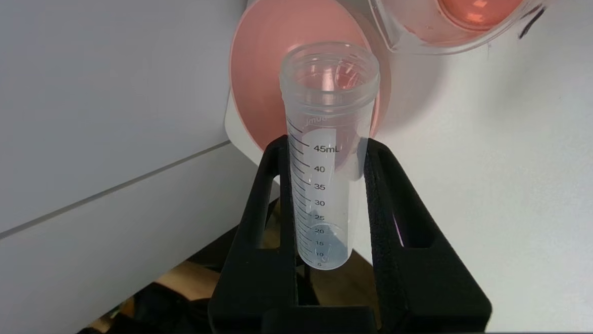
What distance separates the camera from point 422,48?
0.160 metres

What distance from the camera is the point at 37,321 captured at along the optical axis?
0.422m

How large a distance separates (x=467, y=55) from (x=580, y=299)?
21.2 centimetres

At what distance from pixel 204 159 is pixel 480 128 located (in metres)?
0.356

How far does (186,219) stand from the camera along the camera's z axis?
572 mm

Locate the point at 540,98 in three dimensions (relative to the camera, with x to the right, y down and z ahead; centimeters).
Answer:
(17.1, -4.8, 22.2)

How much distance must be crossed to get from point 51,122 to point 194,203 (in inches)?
11.92

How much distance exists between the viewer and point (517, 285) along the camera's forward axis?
0.930 feet

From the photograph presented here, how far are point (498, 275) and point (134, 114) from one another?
37.9cm

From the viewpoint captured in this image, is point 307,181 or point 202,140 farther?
point 202,140

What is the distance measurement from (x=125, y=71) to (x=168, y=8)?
2.70 inches

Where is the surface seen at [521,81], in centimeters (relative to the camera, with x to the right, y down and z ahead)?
(15.9, -6.0, 22.6)

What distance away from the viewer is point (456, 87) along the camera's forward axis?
25.4 cm

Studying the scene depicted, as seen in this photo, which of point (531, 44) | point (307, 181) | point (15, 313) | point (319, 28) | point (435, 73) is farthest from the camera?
point (15, 313)

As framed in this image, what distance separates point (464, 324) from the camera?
64 millimetres

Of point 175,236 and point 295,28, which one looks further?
point 175,236

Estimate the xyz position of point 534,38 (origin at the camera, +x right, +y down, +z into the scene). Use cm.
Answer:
(15.9, -8.6, 21.2)

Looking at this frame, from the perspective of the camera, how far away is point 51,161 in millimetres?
290

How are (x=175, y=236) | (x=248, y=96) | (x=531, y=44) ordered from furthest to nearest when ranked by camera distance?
(x=175, y=236), (x=248, y=96), (x=531, y=44)

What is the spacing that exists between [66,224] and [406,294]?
0.385m

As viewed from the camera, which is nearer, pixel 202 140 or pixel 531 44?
pixel 531 44

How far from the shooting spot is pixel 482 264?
11.71 inches

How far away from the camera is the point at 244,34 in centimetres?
28.0
